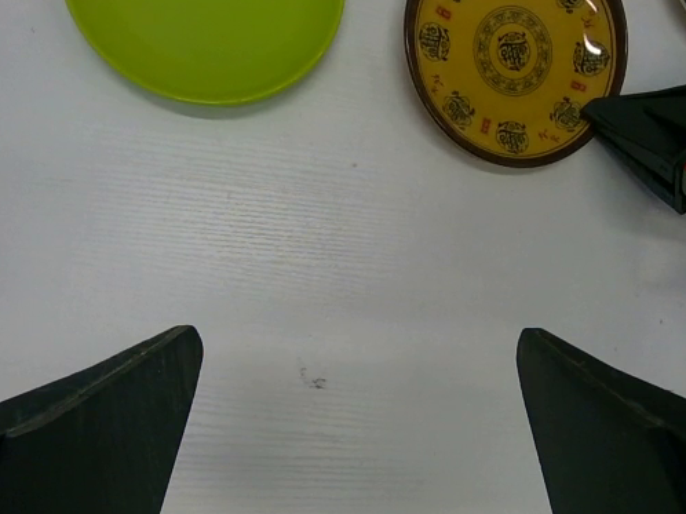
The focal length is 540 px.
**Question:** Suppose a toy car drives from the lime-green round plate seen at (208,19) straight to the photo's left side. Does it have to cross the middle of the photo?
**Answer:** No.

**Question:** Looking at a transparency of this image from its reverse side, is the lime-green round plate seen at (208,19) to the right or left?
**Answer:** Right.

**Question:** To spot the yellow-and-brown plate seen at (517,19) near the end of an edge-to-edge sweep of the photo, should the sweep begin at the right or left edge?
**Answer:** Left.

